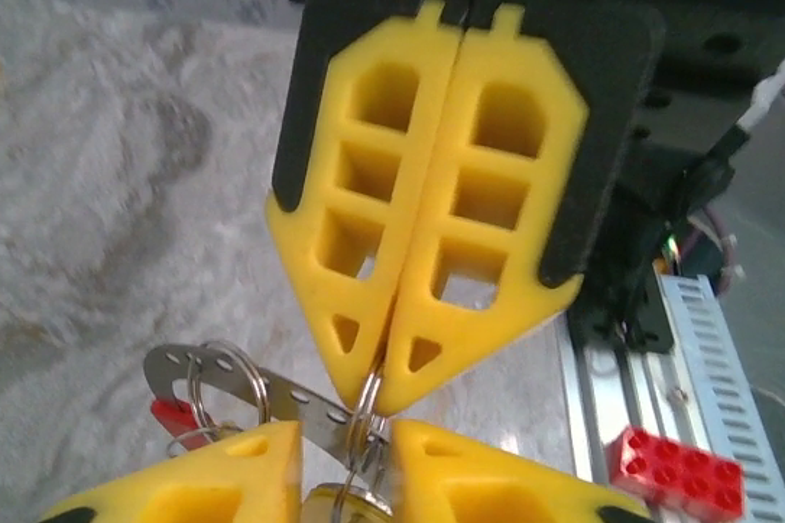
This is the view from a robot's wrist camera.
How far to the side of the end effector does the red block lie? 19.2 cm to the right
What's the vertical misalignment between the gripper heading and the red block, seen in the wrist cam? 18.4 cm down
